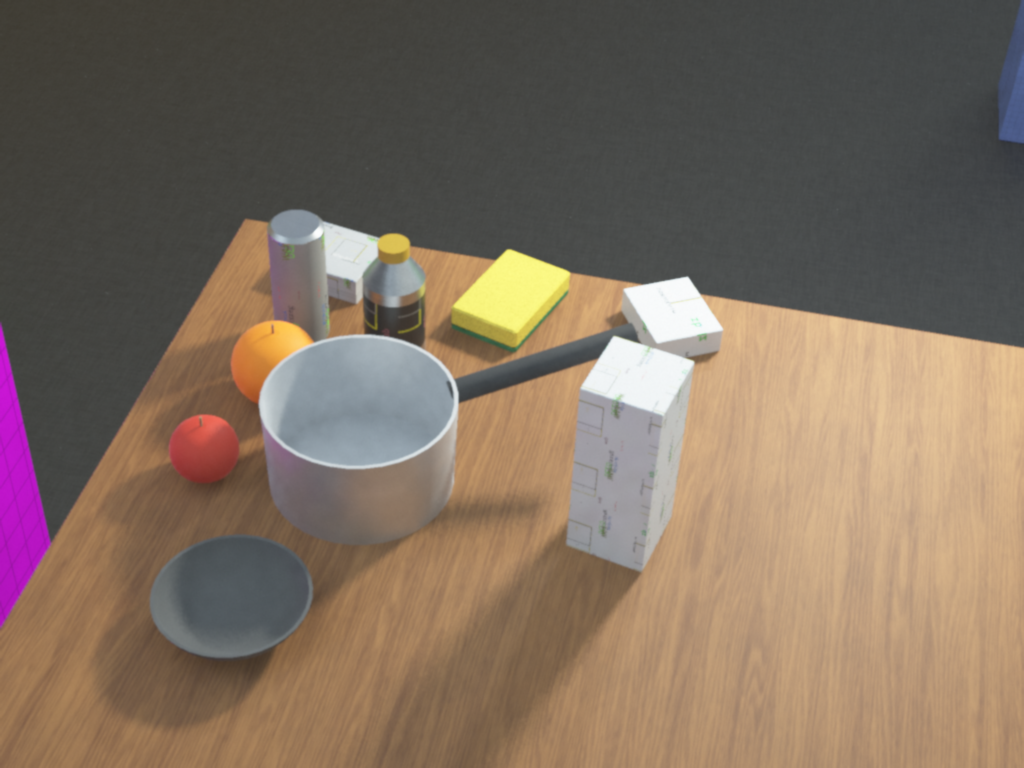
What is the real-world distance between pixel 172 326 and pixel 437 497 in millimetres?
1336

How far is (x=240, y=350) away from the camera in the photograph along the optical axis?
4.826 feet

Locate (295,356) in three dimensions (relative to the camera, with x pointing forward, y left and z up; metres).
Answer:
(1.422, 0.191, 0.024)

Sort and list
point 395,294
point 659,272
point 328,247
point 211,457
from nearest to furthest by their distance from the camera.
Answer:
point 211,457 < point 395,294 < point 328,247 < point 659,272

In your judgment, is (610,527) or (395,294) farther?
(395,294)

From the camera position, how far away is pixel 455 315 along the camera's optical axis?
1.59 m

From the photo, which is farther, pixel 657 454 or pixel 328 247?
pixel 328 247

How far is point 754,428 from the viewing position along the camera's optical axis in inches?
59.46

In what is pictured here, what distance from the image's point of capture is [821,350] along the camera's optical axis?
1.60m

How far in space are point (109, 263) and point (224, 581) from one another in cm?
151.9

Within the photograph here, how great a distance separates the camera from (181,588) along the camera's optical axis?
4.328ft

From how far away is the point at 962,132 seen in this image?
3149 millimetres

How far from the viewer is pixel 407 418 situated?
1491mm

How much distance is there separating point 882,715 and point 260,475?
57.4cm

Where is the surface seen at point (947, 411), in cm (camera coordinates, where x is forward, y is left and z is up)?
(153.8, -41.6, -2.6)

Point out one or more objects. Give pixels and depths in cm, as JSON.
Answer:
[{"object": "can", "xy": [299, 271], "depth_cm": 150.3}, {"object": "bottle", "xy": [395, 293], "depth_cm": 149.6}]

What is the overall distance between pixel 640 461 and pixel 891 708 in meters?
0.28

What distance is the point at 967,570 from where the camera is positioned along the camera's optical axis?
1386mm
